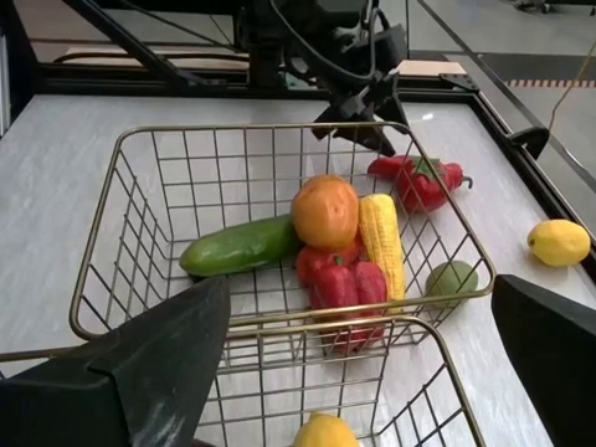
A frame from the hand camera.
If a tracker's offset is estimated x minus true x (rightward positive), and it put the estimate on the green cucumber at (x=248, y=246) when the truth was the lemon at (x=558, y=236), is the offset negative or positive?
Negative.
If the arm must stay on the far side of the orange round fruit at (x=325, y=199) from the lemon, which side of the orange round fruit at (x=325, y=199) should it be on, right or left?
Left.
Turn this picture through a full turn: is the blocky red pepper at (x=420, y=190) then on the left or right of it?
Right.
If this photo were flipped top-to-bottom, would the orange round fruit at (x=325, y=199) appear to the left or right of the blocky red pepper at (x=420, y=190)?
Left.
